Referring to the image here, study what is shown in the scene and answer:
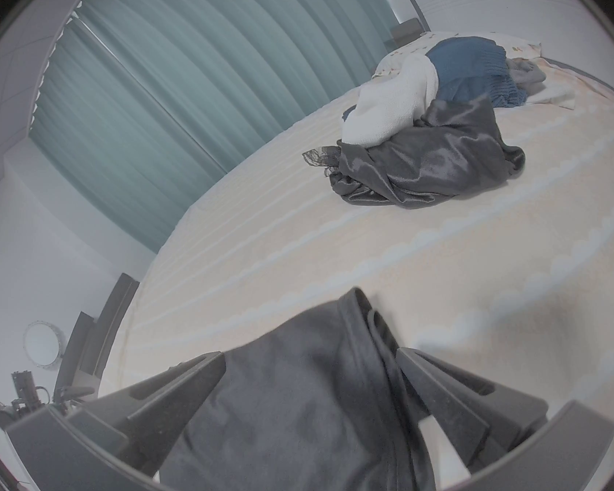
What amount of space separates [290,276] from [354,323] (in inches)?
4.22

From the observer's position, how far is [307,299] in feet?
0.585

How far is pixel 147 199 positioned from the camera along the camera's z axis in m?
1.570

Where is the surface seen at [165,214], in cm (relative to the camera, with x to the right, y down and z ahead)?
(-151.3, -35.1, 173.6)

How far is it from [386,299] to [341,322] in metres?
0.039

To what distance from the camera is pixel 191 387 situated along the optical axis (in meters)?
0.055

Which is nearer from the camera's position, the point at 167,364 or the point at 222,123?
the point at 167,364

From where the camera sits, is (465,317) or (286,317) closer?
(465,317)

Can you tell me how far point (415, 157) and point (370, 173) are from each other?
0.159 feet

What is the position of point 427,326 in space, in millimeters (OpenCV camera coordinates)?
(81, 53, 107)

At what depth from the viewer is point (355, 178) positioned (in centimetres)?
21.2

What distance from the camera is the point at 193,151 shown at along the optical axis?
134.4cm

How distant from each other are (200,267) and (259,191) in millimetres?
239

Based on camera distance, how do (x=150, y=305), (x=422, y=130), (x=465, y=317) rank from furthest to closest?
1. (x=150, y=305)
2. (x=422, y=130)
3. (x=465, y=317)

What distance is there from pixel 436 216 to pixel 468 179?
4.6cm

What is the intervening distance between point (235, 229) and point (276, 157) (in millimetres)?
350

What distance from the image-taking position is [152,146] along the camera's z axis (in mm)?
1243

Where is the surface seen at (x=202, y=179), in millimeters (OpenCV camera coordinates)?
(-928, -599, 1521)

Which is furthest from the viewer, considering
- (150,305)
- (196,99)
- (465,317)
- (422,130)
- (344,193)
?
(196,99)

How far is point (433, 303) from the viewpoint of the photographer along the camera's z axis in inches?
4.50

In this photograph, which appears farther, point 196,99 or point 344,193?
point 196,99

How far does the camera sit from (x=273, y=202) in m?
0.375

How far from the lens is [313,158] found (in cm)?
24.5
